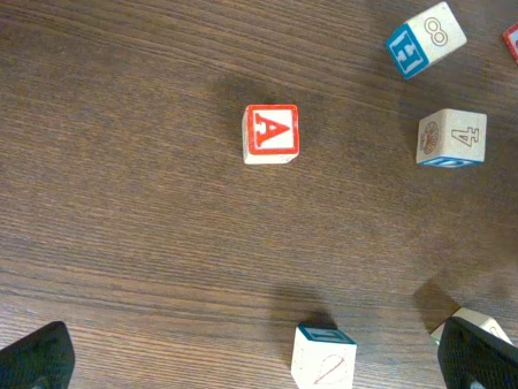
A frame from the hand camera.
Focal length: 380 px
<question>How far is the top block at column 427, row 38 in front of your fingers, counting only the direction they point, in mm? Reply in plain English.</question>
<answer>Moving straight along its axis, the tool tip reaches the level of the top block at column 427, row 38 after 183 mm.</answer>
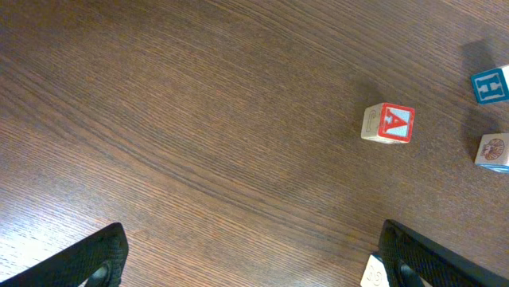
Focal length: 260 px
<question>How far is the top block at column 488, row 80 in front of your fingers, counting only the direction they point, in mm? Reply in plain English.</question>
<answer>Moving straight along its axis, the tool tip reaches the level of the top block at column 488, row 80 after 173 mm.</answer>
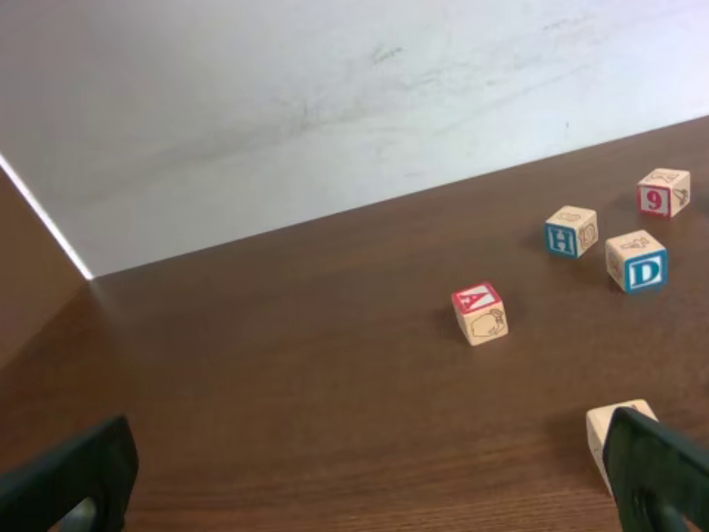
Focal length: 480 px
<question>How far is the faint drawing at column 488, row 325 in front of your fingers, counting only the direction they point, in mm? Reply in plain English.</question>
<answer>Moving straight along its axis, the tool tip reaches the level of the faint drawing at column 488, row 325 after 221 mm.</answer>
